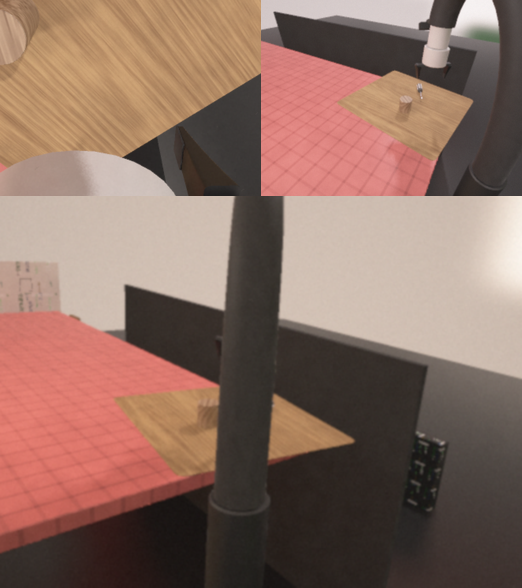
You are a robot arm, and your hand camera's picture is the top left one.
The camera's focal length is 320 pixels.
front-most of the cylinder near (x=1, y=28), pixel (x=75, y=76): the cylinder near (x=1, y=28)
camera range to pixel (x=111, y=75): 30.6 cm
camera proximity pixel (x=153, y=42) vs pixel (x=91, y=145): pixel (x=153, y=42)
